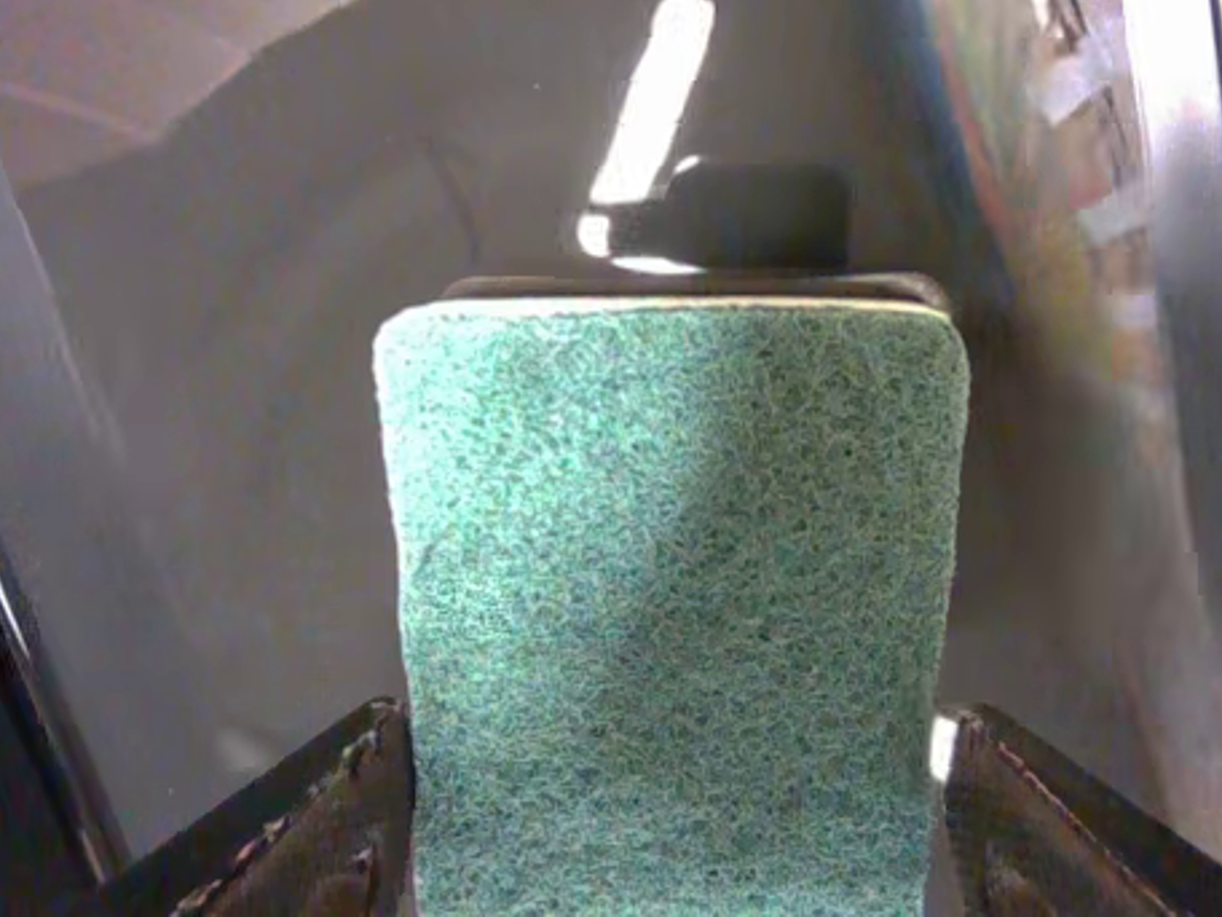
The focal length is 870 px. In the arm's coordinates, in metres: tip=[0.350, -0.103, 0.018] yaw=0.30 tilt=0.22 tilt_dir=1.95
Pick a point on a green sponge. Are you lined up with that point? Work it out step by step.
Green sponge: at (671, 596)
Where the gripper would land: (674, 750)
Gap right in the picture ≈ 0.000 m
Gap up in the picture ≈ 0.021 m
Picture right, in the arm's axes = (cos(yaw), sin(yaw)) = (cos(0.30), sin(0.30)) = (0.955, 0.296)
Picture up, in the arm's axes = (-sin(yaw), cos(yaw)) = (-0.296, 0.955)
Move = gap right × picture right + gap up × picture up = 0.000 × (0.955, 0.296) + 0.021 × (-0.296, 0.955) = (-0.006, 0.020) m
New position = tip + move = (0.350, -0.103) + (-0.006, 0.020) = (0.344, -0.083) m
Distance to move = √((-0.006)² + 0.020²) = 0.021 m
Lined up (within 0.02 m)? 0.021 ≥ 0.02, so no
